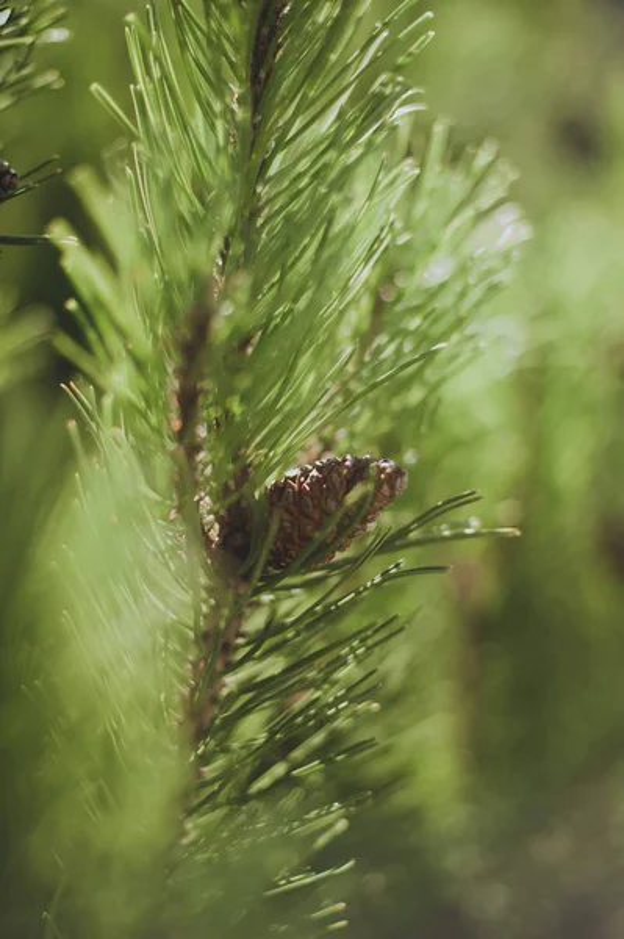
Whats the length of the pine cone @ 326,503
A: 20.4 cm
B: 4.5 cm
C: 2.1 cm
D: 9.6 cm
Answer: B: 4.5 cm
The pine cone @ 326,503 is how far from the camera?
A: 84.1 cm
B: 43.6 cm
Answer: B: 43.6 cm
Would a 5 cm slot accommodate the pine cone @ 326,503 widthwise?
A: No
B: Yes
Answer: B: Yes
